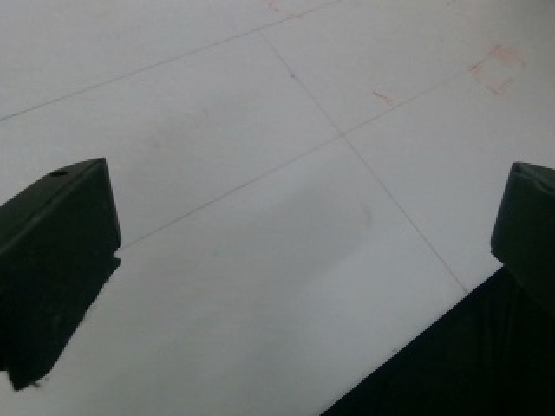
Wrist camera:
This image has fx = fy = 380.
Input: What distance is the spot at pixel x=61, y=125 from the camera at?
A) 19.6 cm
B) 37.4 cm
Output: A
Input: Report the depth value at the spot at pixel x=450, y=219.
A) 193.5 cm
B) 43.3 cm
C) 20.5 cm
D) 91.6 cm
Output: C
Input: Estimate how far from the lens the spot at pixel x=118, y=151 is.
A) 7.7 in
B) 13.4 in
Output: A
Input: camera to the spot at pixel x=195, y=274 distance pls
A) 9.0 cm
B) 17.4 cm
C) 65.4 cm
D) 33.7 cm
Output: B
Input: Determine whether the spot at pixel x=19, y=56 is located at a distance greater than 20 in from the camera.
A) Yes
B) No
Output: B
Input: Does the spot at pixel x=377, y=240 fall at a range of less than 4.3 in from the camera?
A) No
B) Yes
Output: A
